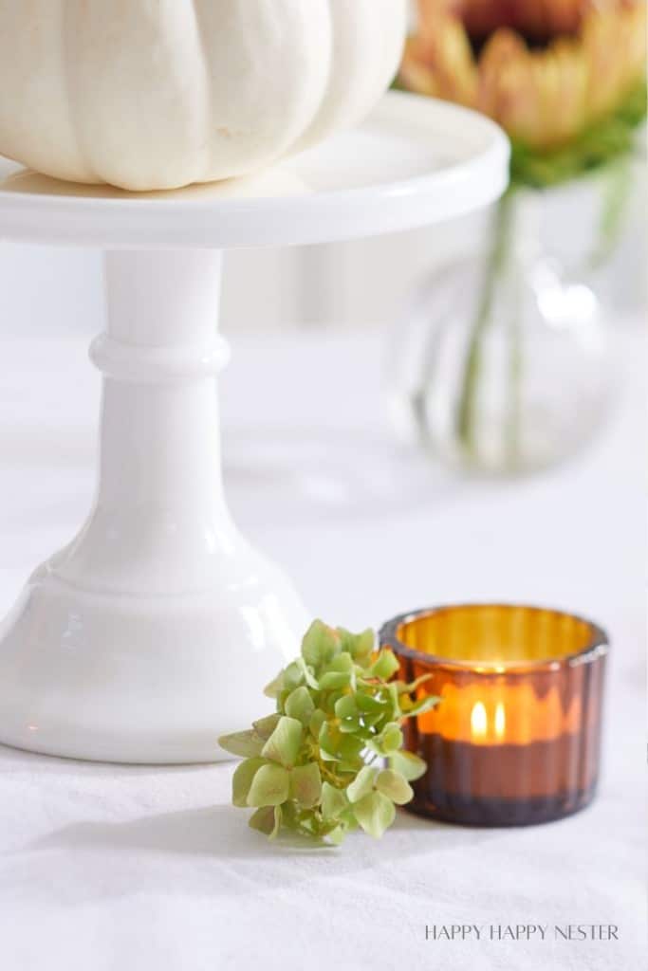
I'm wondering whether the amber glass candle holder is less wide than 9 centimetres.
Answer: Yes.
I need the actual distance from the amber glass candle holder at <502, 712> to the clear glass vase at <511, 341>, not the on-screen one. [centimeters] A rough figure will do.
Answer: 38 centimetres or so.
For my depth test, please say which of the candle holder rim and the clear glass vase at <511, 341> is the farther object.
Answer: Looks like the clear glass vase.
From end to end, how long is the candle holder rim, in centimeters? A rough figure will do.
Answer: It comes to about 7 centimetres.
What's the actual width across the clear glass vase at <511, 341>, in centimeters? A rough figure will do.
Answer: Approximately 10 centimetres.
